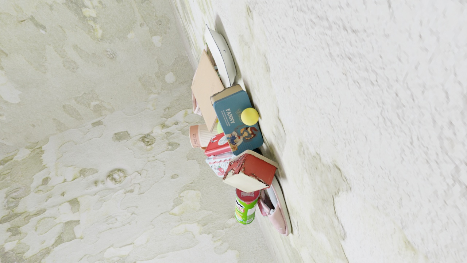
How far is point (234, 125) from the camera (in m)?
0.785
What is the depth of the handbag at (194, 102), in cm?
112.2
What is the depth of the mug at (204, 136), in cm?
122.6
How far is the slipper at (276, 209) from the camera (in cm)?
95.1
